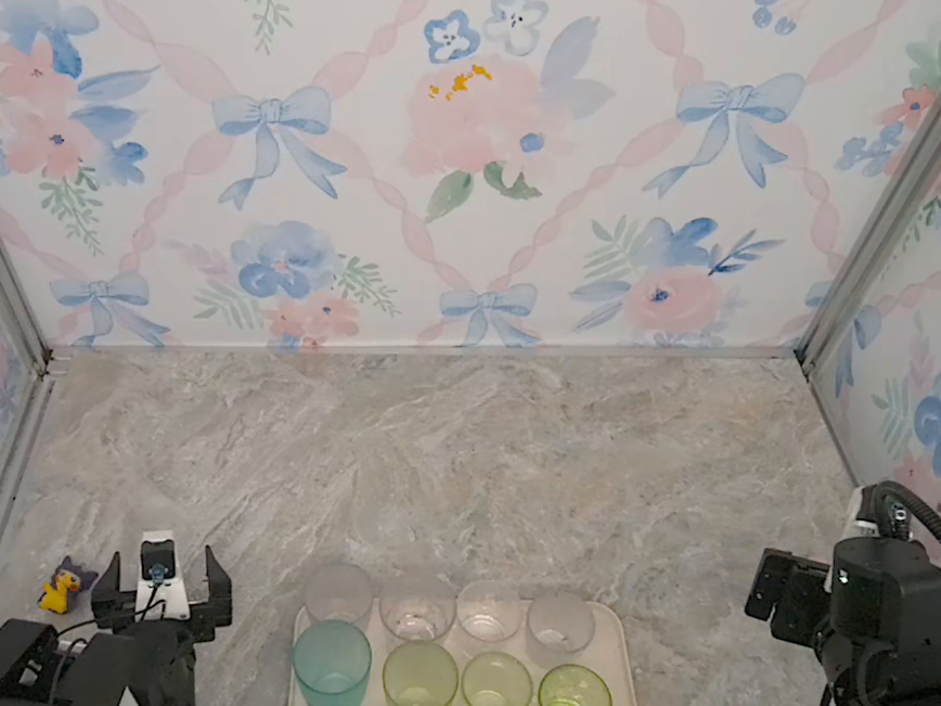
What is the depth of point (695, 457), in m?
1.13
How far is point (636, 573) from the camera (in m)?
1.01
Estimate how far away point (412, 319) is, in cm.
124.8
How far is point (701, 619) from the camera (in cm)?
96.6
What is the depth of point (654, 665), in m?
0.93
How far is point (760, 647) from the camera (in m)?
0.94
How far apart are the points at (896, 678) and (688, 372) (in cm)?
75.5
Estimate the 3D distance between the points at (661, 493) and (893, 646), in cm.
55.9
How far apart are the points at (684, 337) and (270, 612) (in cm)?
78.6
